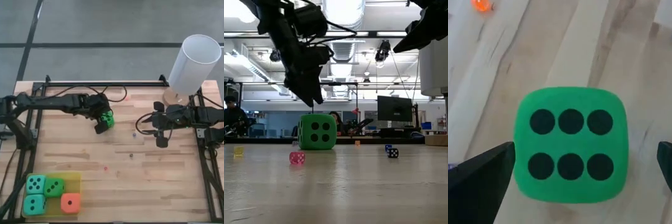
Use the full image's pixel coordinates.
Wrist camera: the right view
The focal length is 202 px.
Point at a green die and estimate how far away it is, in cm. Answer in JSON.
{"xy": [571, 144], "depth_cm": 13.1}
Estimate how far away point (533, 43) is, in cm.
22.8
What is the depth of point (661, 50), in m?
0.221
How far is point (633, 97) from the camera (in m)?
0.215
